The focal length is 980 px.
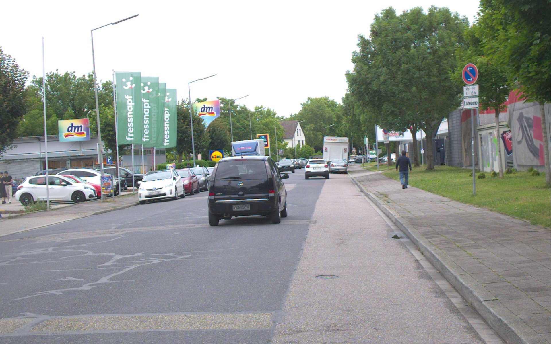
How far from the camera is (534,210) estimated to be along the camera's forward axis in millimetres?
19969

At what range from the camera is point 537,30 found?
2006cm

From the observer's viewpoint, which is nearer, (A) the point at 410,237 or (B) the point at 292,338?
(B) the point at 292,338

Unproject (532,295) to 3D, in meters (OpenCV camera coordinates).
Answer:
(2.51, 1.23, 9.55)

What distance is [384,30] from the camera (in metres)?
61.4

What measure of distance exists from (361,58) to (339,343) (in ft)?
183

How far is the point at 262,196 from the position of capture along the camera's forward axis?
21998mm

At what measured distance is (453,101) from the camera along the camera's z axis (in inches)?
2373

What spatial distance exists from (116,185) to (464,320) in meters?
39.6

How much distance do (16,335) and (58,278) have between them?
456 cm

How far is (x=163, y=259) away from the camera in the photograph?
15306 mm

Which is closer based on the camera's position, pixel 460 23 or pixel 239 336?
pixel 239 336

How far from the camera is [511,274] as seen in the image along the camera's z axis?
1134 cm

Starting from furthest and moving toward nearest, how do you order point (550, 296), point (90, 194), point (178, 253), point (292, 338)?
1. point (90, 194)
2. point (178, 253)
3. point (550, 296)
4. point (292, 338)

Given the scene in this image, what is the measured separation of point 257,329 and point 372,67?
5266cm

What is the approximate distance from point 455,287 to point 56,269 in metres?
6.12

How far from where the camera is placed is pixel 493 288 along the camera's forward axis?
34.1 feet

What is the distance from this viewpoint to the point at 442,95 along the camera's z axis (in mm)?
71405

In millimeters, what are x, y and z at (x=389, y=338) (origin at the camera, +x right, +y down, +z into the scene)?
(985, 1436, 8373)

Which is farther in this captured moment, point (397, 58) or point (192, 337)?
point (397, 58)

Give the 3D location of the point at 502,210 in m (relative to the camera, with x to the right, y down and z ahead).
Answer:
(5.10, 0.94, 21.85)

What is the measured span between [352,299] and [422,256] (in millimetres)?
4865

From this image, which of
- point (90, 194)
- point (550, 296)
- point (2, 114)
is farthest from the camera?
point (90, 194)
